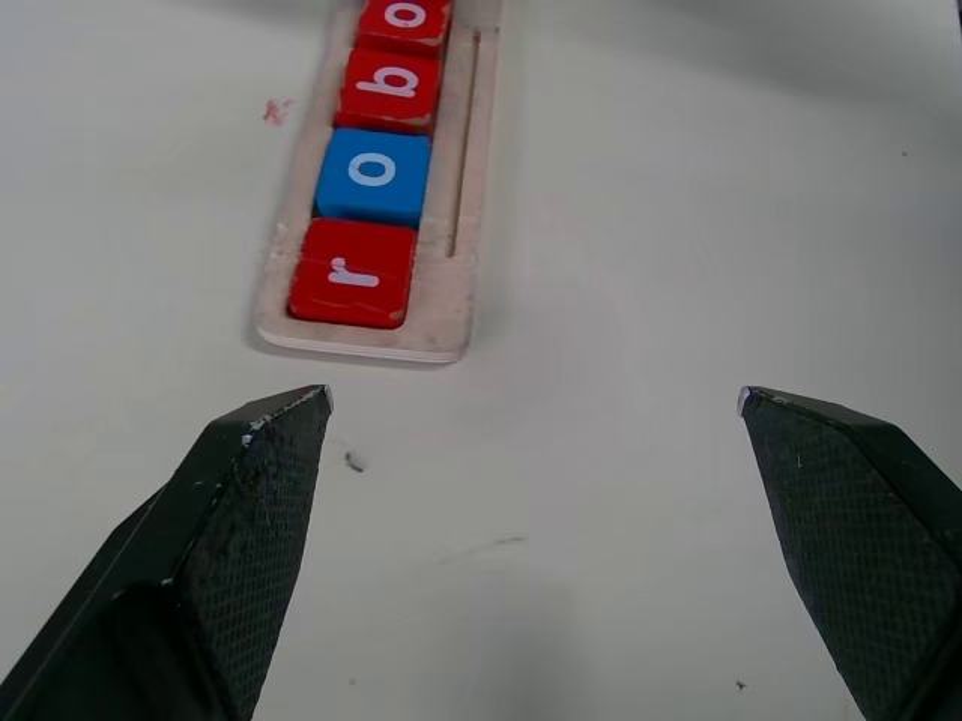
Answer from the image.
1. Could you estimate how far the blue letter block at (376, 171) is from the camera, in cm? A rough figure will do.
Somewhere near 18 cm.
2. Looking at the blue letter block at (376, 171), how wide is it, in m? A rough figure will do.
0.03 m or so.
